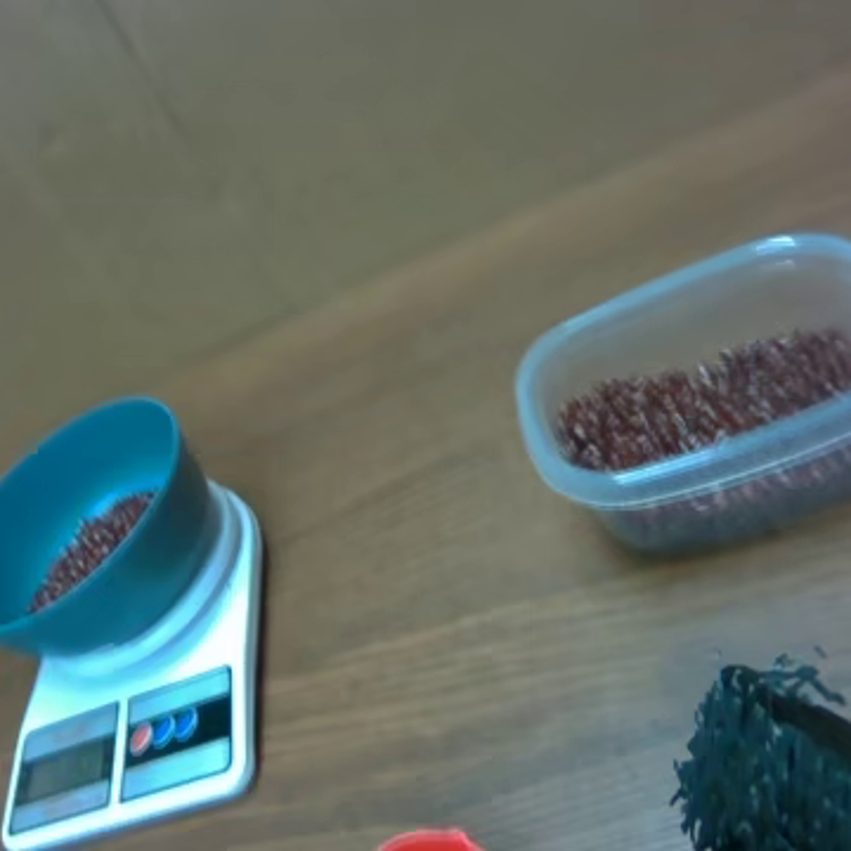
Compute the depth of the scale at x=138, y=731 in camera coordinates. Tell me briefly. Roughly 0.406 m.
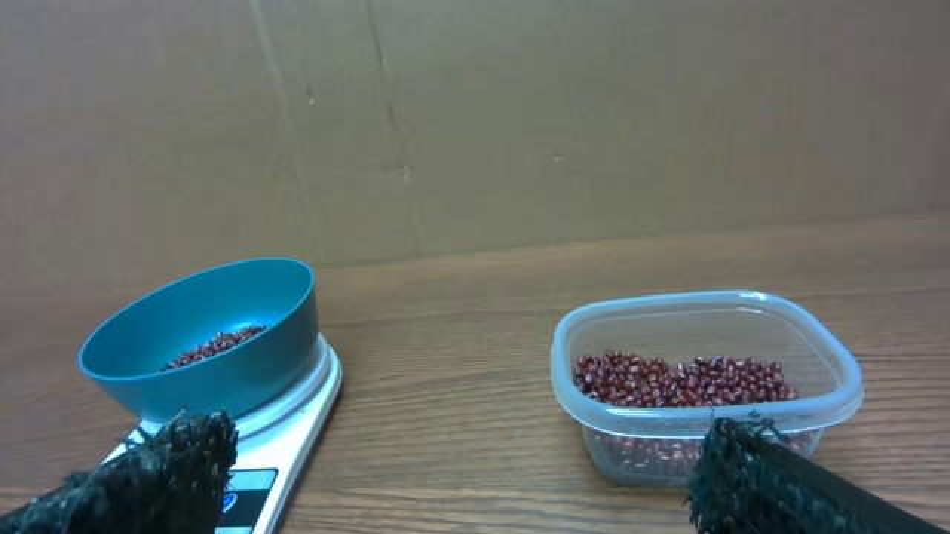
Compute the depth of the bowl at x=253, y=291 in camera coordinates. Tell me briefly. Roughly 0.446 m.
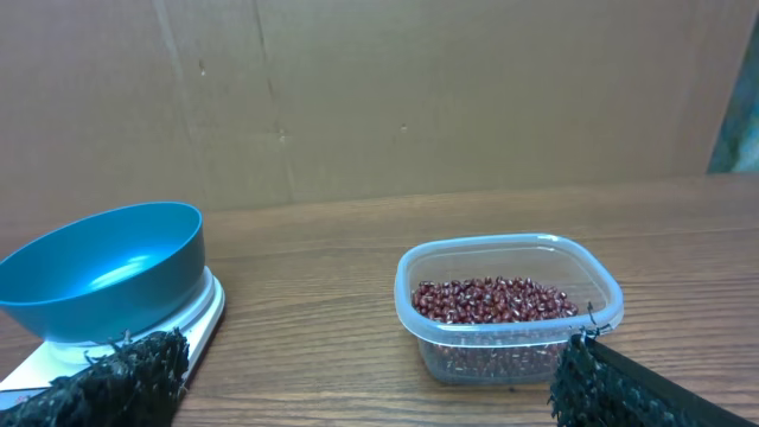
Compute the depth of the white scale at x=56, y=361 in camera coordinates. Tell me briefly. Roughly 0.329 m.
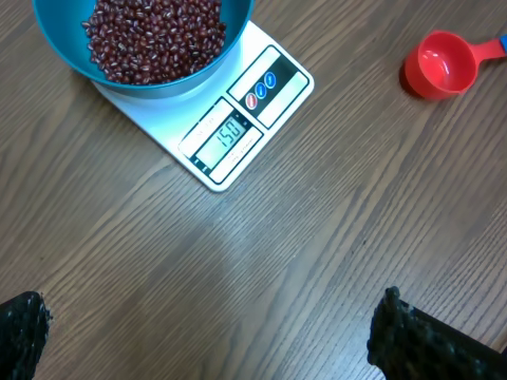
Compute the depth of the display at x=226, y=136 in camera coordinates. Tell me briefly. Roughly 0.329 m.
